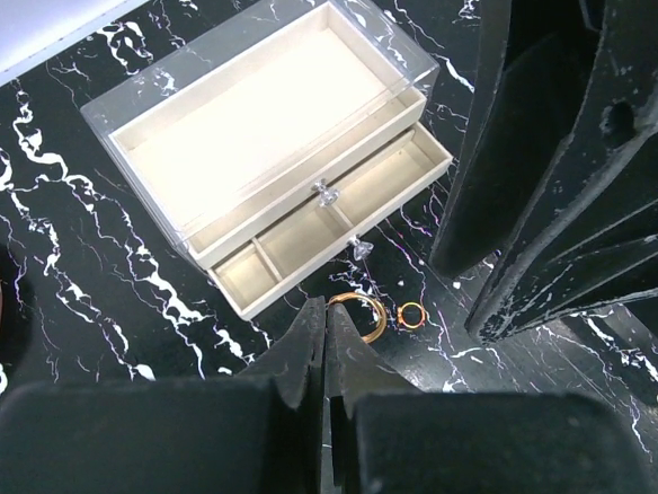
the point at x=596, y=165 observed depth (cm) = 9.4
the point at x=414, y=364 distance to camera (cm) = 36.2
the point at x=106, y=121 ↔ the point at x=630, y=402 distance (cm) = 46.2
the point at x=121, y=262 camera distance (cm) = 39.3
